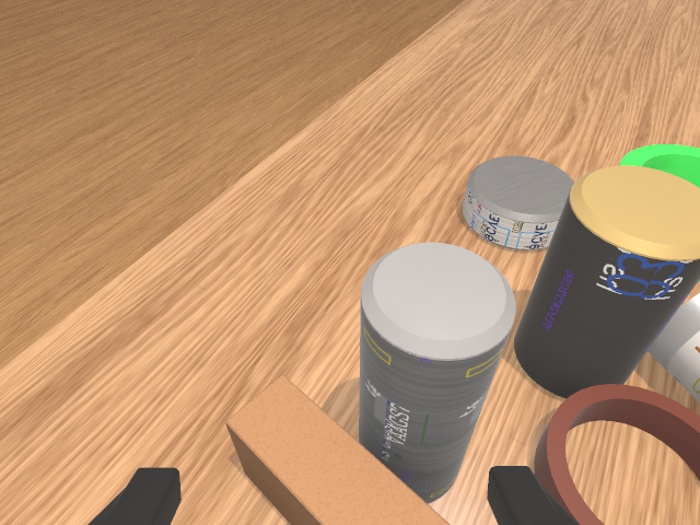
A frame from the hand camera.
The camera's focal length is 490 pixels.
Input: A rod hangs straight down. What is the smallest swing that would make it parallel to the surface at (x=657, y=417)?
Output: 0°
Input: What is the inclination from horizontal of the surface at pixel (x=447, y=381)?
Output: 90°
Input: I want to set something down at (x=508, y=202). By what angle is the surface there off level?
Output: 1°
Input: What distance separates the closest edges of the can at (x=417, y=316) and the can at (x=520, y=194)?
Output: 15.5 cm
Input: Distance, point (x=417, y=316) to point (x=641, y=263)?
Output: 11.1 cm
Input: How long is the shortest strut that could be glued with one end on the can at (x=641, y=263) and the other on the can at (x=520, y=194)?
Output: 6.1 cm
